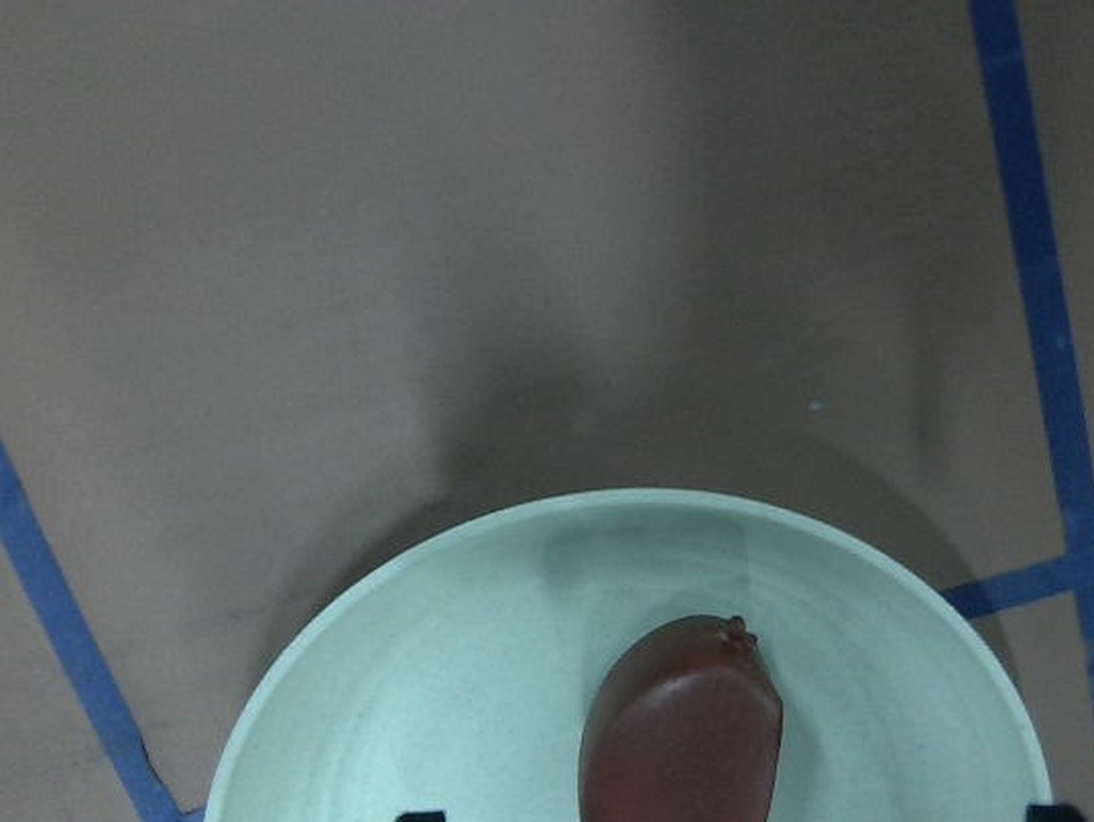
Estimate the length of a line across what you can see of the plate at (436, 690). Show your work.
Real size ≈ 17.8 cm
Opposite edges: (232, 732), (1034, 732)
Apparent size = 1034 - 232 = 802 px
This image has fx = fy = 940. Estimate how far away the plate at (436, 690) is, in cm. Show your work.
Depth = focal length * real size / apparent size = 940 * 17.8 / 802 = 20.9 cm
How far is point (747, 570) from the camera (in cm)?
22.2
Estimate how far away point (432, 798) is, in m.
0.235
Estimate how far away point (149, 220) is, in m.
0.201
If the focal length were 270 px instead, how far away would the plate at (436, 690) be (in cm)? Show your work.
Depth = focal length * real size / apparent size = 270 * 17.8 / 802 = 6.0 cm
